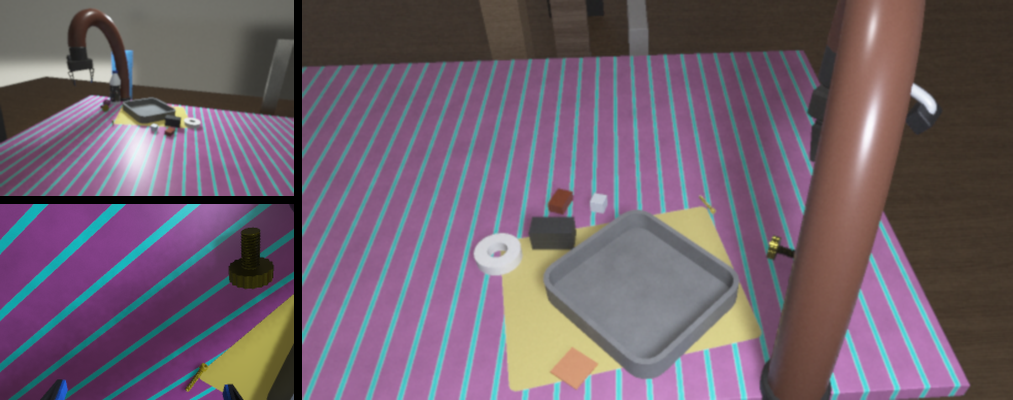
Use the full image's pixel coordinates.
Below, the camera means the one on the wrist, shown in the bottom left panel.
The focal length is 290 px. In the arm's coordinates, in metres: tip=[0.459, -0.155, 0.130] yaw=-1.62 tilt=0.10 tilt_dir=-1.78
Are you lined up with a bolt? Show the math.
Bolt: pixel (251, 263)
Spot straight below the gripper: (135, 257)
Gap right in the picture ≈ 0.098 m
Gap up in the picture ≈ 0.004 m
Picture right, in the arm's axes = (cos(yaw), sin(yaw)) = (cos(-1.62), sin(-1.62)) = (-0.049, -0.999)
Picture up, in the arm's axes = (-sin(yaw), cos(yaw)) = (0.999, -0.049)
Move = gap right × picture right + gap up × picture up = 0.098 × (-0.049, -0.999) + 0.004 × (0.999, -0.049) = (-0.001, -0.098) m
Goal = tip + move = (0.459, -0.155) + (-0.001, -0.098) = (0.458, -0.253) m
Distance to move = √((-0.001)² + (-0.098)²) = 0.098 m
Lined up (within 0.02 m)? 0.098 ≥ 0.02, so no
